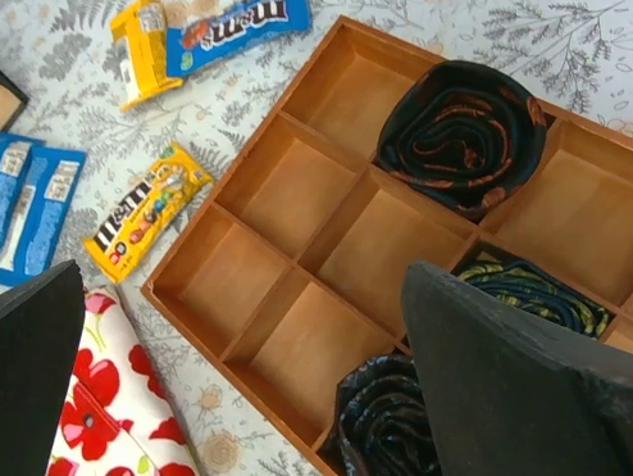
Input: Is the wooden tray seen at (274, 281) inside 56 cm of the manipulator's finger tips? Write 1 for yes and 0 for no.
Output: 1
